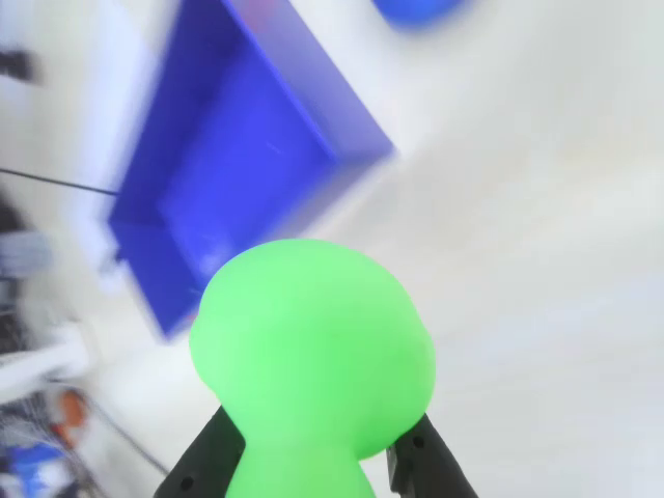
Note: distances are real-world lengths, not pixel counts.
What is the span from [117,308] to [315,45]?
38.7 cm

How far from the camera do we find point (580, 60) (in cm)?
14.3

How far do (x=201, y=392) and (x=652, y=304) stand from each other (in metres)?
0.331

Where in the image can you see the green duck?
[311,364]

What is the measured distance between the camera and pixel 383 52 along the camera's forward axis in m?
0.196

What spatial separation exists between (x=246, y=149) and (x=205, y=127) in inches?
1.89

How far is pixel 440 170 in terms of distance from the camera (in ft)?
0.602

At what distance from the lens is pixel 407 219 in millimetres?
198

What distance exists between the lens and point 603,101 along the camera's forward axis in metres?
0.140

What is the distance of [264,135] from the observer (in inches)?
10.00

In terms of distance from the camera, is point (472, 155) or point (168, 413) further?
point (168, 413)

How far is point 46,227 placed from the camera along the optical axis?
57.3cm

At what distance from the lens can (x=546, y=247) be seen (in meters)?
0.159

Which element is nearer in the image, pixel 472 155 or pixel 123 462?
pixel 472 155

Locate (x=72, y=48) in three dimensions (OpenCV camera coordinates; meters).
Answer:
(-0.280, -0.272, 0.435)

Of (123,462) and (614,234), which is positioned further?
(123,462)

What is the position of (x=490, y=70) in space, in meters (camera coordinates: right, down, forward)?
(0.085, -0.092, 0.164)

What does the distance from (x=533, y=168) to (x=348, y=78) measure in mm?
113
